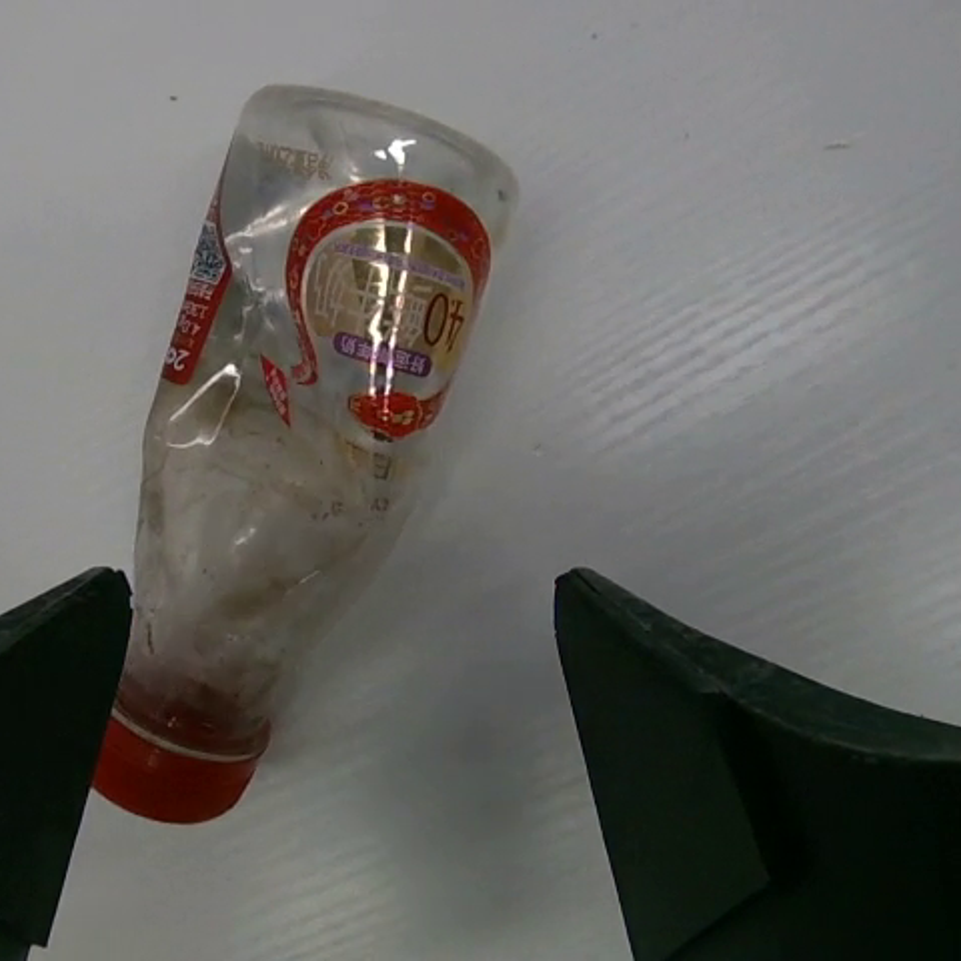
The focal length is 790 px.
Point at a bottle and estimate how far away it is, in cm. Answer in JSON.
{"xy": [355, 221], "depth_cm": 13.1}
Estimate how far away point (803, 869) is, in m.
0.07
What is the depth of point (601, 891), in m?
0.18
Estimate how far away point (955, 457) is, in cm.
16.7
